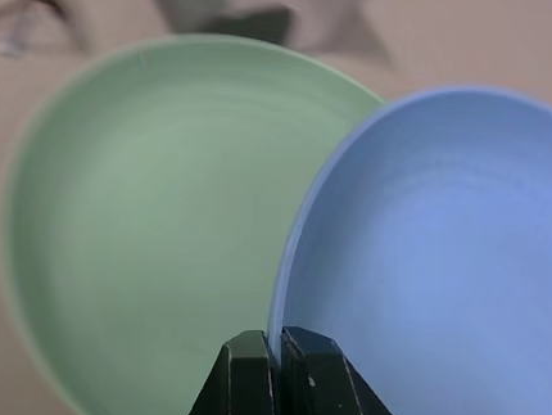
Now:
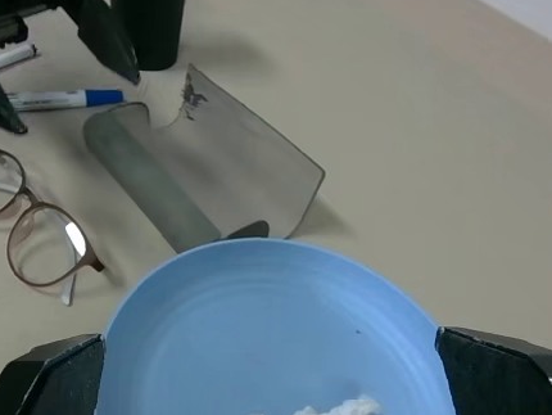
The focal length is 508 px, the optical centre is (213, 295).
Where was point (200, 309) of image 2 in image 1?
[182, 98]
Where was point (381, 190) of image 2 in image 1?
[444, 25]
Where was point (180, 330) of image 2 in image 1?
[149, 118]
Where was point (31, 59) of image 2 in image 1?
out of view
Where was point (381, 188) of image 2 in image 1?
[445, 21]
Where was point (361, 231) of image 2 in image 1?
[406, 66]
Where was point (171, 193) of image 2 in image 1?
out of view
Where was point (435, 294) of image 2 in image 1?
hidden
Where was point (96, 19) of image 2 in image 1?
out of view
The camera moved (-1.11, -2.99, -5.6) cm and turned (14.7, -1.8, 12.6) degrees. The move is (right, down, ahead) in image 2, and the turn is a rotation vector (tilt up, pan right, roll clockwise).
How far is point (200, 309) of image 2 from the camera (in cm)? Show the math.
In image 1: (182, 98)
Lens distortion: small
With the camera's turn undone = (182, 98) rotated by (-14.7, 1.8, -12.6) degrees = (174, 245)
Disparity in y = 245 - 309 = -64 px
Pixels from centre = 245 - 295 = -50 px
Depth = (focal length * move down - pixels from centre * move ahead) / disparity = (508 * (-2.99) - (-50) * (-5.6)) / (-64) = (-1518.92 - 280) / (-64) = -1798.92 / (-64) = 28.1 cm
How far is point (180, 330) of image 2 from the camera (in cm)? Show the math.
In image 1: (149, 118)
Lens distortion: small
With the camera's turn undone = (149, 118) rotated by (-14.7, 1.8, -12.6) degrees = (147, 270)
Disparity in y = 270 - 330 = -60 px
Pixels from centre = 270 - 295 = -25 px
Depth = (focal length * move down - pixels from centre * move ahead) / disparity = (508 * (-2.99) - (-25) * (-5.6)) / (-60) = (-1518.92 - 140) / (-60) = -1658.92 / (-60) = 27.6 cm
